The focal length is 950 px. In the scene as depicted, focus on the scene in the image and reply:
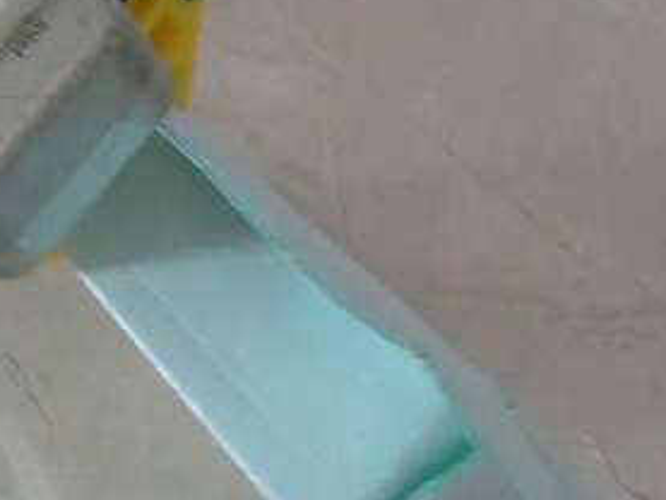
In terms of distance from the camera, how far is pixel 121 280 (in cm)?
19.6

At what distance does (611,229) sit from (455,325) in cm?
5.9

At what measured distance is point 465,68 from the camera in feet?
1.078

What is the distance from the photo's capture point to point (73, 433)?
312 millimetres

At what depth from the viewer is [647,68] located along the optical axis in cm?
31.3

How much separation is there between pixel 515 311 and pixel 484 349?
0.016 meters

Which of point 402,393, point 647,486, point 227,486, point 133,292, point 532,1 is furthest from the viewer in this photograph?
point 532,1

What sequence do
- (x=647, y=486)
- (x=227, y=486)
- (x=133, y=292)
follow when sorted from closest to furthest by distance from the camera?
1. (x=133, y=292)
2. (x=647, y=486)
3. (x=227, y=486)

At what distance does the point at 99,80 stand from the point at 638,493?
8.02 inches

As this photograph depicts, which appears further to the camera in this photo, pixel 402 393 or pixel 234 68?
pixel 234 68

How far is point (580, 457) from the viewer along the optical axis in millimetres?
273

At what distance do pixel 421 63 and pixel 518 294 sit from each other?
92 mm

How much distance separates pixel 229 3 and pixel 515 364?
0.175m

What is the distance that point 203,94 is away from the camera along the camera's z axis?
349 mm

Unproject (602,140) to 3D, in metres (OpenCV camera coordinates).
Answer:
(0.090, -0.036, 0.307)

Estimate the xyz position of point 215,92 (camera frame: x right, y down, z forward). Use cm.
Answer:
(-4.2, -5.7, 34.8)

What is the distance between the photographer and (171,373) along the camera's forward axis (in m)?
0.184

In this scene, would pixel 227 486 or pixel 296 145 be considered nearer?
pixel 227 486

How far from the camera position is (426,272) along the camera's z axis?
0.999 ft

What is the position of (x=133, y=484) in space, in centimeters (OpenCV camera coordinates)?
(-6.2, 7.4, 30.2)

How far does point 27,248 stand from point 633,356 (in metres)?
0.198

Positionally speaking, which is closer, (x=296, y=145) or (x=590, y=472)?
(x=590, y=472)

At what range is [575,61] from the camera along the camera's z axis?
1.050 ft
